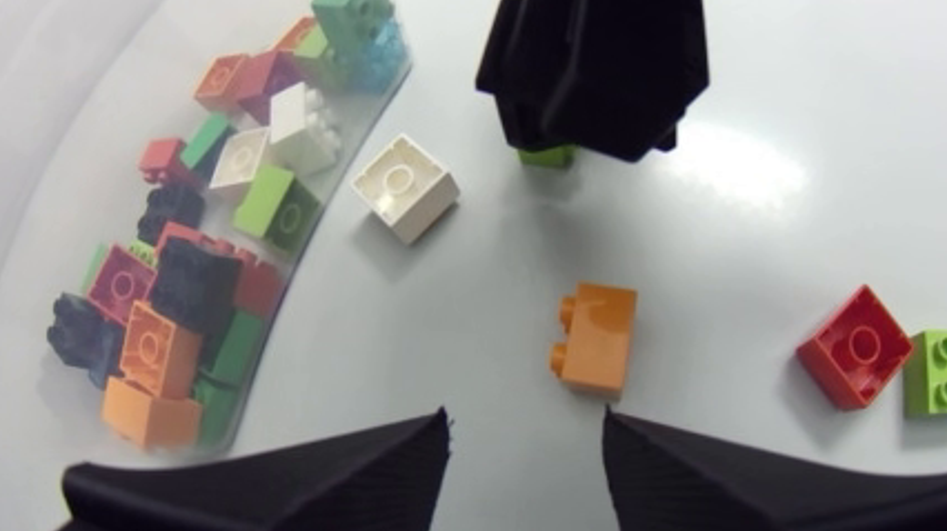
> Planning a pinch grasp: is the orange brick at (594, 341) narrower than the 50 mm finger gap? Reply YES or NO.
YES.
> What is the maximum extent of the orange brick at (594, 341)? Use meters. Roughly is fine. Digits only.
0.04
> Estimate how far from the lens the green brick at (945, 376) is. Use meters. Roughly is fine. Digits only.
0.14
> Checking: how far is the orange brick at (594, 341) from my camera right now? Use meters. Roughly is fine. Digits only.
0.16
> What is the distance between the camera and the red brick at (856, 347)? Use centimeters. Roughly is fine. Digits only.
15
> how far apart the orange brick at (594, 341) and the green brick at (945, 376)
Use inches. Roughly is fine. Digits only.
5
